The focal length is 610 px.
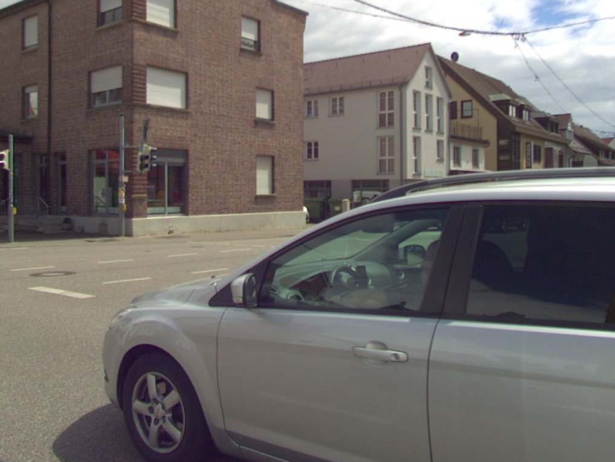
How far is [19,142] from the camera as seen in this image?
79.1ft

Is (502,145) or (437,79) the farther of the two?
(502,145)

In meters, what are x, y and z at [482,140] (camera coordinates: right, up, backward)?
(12.46, 6.35, -45.10)

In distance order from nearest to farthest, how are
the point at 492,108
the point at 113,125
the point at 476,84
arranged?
the point at 113,125, the point at 492,108, the point at 476,84

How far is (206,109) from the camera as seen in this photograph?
2370 cm

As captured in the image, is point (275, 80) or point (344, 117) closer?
point (275, 80)

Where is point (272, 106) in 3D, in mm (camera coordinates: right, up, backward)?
(-1600, 5529, -27373)

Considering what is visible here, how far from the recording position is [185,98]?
22.8 meters

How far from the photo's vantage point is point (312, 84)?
39.4 metres

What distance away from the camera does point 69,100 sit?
74.9 feet

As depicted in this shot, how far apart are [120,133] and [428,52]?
22913 mm

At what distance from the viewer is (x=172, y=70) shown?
22.1m

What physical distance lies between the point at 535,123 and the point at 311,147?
2619 centimetres

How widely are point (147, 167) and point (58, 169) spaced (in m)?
6.41

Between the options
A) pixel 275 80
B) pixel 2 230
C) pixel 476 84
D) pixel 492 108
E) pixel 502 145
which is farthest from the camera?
pixel 502 145

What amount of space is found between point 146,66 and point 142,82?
643mm

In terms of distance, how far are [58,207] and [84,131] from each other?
3694mm

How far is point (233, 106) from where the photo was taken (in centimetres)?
2501

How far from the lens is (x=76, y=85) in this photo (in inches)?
885

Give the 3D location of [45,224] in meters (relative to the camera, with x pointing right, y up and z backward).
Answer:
(-10.03, 0.20, -22.38)

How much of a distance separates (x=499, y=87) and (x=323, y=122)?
2906cm

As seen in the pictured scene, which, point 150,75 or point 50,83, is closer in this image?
point 150,75

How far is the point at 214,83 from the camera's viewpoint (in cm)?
2399
